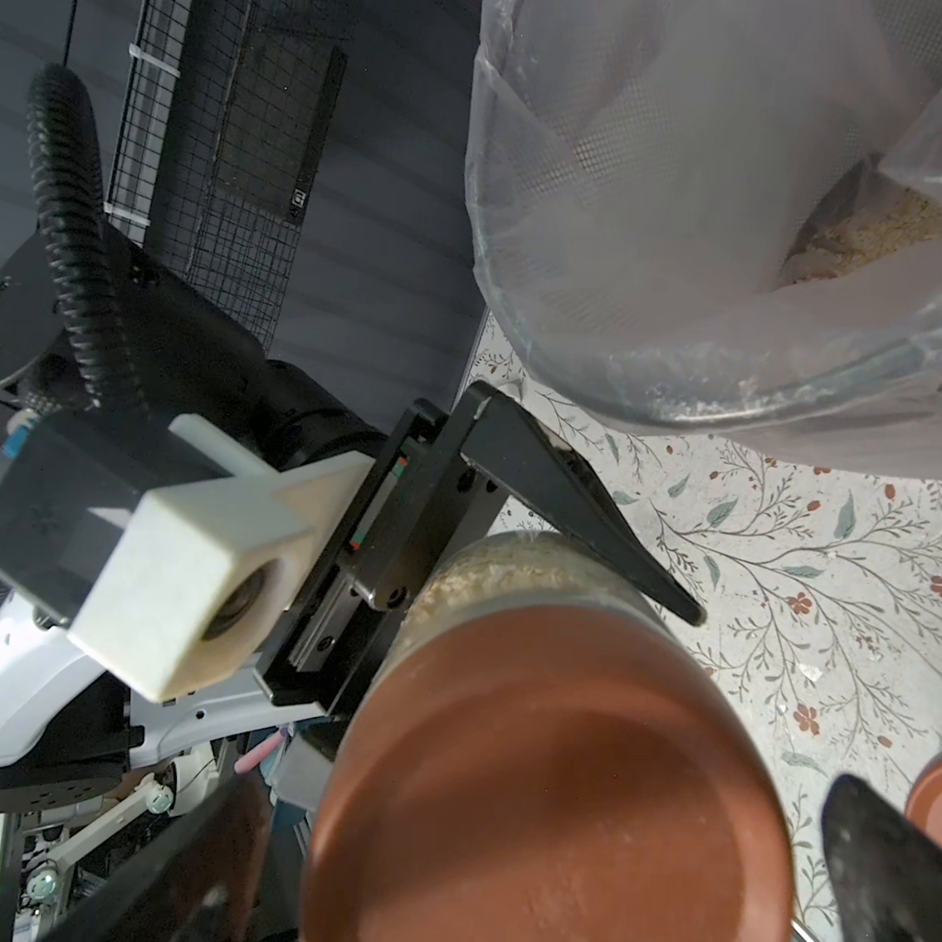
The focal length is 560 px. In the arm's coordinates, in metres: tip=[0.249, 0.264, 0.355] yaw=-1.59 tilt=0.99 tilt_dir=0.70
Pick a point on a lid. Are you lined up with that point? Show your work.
Lid: pixel (546, 810)
Where the gripper would land if lowered straight down: (553, 807)
Error right in the picture: about 0.007 m
Error up in the picture: about 0.003 m
Picture right, in the arm's axes = (cos(yaw), sin(yaw)) = (cos(-1.59), sin(-1.59)) = (-0.019, -1.000)
Picture up, in the arm's axes = (-sin(yaw), cos(yaw)) = (1.000, -0.019)
Move = error right * picture right + error up * picture up = 0.007 * (-0.019, -1.000) + 0.003 * (1.000, -0.019) = (0.003, -0.007) m
New position = tip + move = (0.249, 0.264) + (0.003, -0.007) = (0.252, 0.257) m
Length of the move = sqrt(0.003^2 + (-0.007)^2) = 0.008 m
Lined up (within 0.02 m)? 0.008 < 0.02, so yes
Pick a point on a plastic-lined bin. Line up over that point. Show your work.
Plastic-lined bin: pixel (683, 258)
Where the gripper would land if lowered straight down: (553, 807)
Error right in the picture: about -0.075 m (measured parallel to the ground, though from here the point appears right of the landing spot)
Error up in the picture: about 0.217 m
Picture right, in the arm's axes = (cos(yaw), sin(yaw)) = (cos(-1.59), sin(-1.59)) = (-0.019, -1.000)
Picture up, in the arm's axes = (-sin(yaw), cos(yaw)) = (1.000, -0.019)
Move = error right * picture right + error up * picture up = -0.075 * (-0.019, -1.000) + 0.217 * (1.000, -0.019) = (0.218, 0.071) m
New position = tip + move = (0.249, 0.264) + (0.218, 0.071) = (0.467, 0.335) m
Length of the move = sqrt(0.218^2 + 0.071^2) = 0.229 m
Lined up before moving (within 0.02 m)? 0.229 >= 0.02, so no
